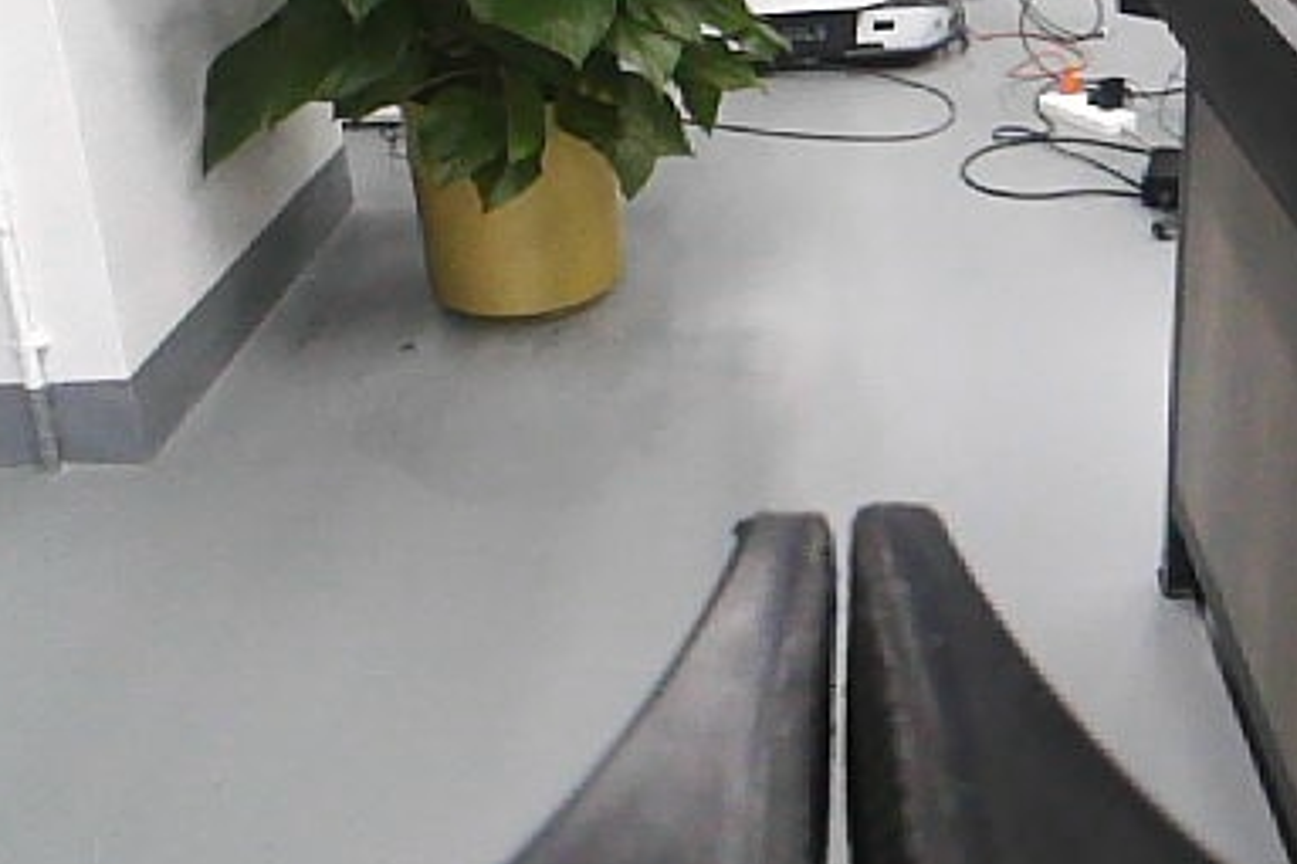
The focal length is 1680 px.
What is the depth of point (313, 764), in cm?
155.6
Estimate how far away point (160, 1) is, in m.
2.198
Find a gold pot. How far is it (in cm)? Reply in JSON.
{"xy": [546, 252], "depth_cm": 241.9}
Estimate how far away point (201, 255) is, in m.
2.308
